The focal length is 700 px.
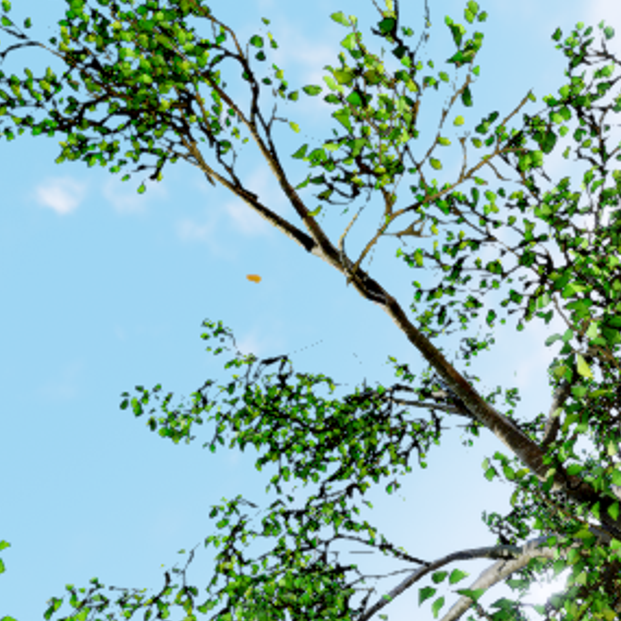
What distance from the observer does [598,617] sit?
4.89 metres

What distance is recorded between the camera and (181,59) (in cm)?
637

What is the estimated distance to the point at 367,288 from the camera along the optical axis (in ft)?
26.1

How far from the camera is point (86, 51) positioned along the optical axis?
26.2 ft

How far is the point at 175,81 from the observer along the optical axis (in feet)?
18.3

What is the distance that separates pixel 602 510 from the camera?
303 inches

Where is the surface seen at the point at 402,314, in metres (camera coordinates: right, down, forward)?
(1.06, 0.03, 8.12)

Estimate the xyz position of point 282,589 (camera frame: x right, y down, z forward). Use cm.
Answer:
(-28, 265, 675)

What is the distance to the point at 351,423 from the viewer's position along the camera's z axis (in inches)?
321

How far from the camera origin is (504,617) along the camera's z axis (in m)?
3.34

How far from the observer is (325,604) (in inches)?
335

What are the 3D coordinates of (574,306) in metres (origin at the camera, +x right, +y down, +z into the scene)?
(1.37, -0.03, 3.63)
